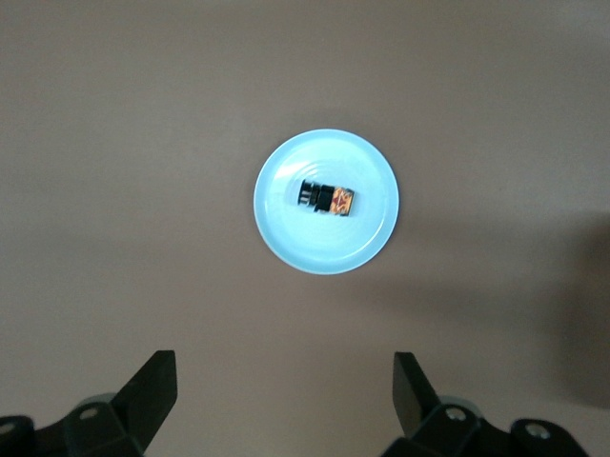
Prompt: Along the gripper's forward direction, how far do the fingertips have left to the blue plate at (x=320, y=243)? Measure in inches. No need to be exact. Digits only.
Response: 13

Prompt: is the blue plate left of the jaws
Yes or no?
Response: No.

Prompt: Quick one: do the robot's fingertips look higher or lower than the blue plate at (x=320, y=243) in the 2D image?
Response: Lower.

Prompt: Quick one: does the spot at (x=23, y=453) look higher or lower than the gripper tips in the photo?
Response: Lower.

